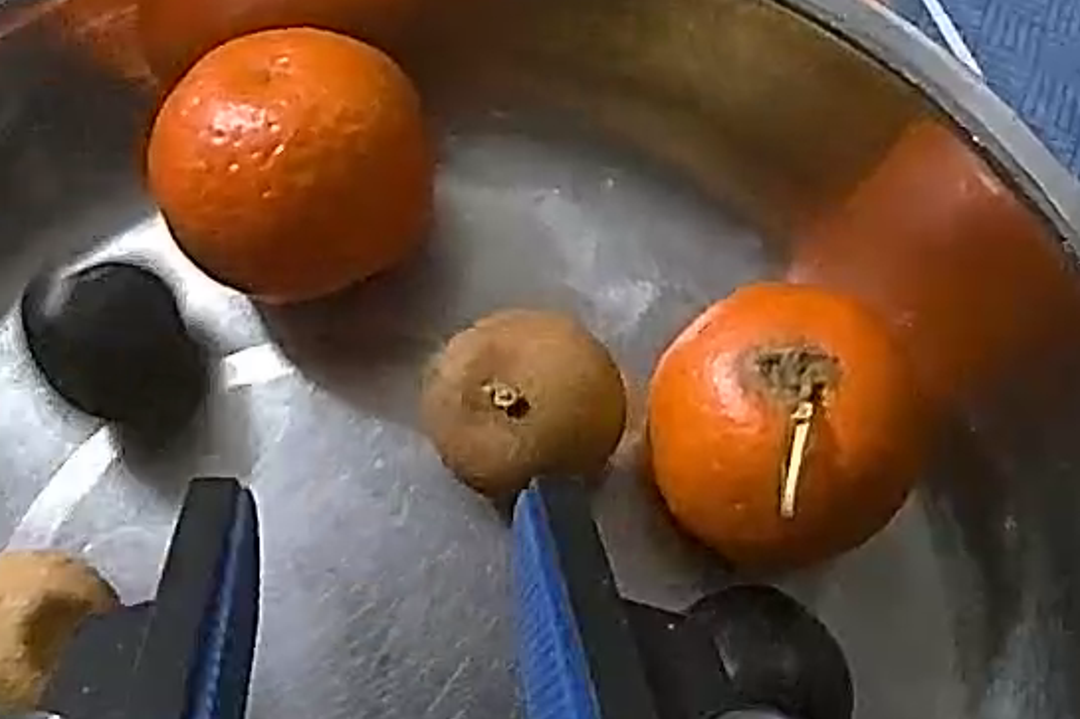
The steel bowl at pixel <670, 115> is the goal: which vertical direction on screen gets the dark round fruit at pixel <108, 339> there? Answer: up
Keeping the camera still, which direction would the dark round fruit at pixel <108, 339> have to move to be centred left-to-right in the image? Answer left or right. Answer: right
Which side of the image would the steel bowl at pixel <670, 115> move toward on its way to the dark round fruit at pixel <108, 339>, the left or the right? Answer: left
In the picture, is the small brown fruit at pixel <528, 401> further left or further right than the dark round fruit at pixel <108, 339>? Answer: right
